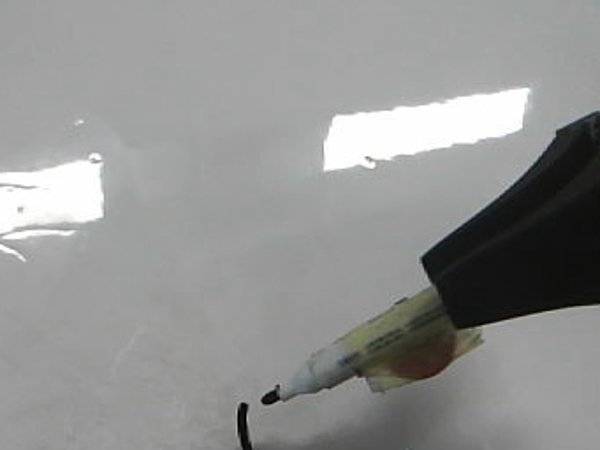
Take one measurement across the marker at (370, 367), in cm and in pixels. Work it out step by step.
True size ≈ 2.5 cm
Edges: (350, 333), (383, 388)
Size in the image = √((383 − 350)² + (388 − 333)²) = 64 px
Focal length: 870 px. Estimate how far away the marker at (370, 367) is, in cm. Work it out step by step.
Depth = focal length × true size / size in the image = 870 × 2.5 / 64 = 34.0 cm
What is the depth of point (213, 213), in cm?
38.4
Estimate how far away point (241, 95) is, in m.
0.413
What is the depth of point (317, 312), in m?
0.394
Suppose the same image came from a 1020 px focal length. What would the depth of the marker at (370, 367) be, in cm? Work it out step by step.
Depth = focal length × true size / size in the image = 1020 × 2.5 / 64 = 39.8 cm
